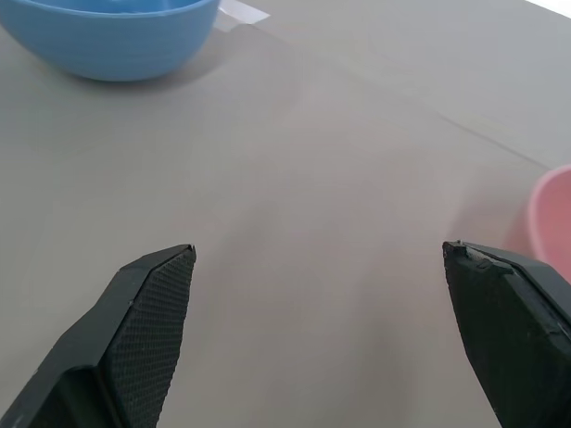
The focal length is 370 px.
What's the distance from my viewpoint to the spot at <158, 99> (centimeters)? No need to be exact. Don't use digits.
twenty-three centimetres
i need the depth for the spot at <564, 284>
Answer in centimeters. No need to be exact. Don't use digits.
seven centimetres
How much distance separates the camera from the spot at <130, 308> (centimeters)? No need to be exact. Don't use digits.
seven centimetres
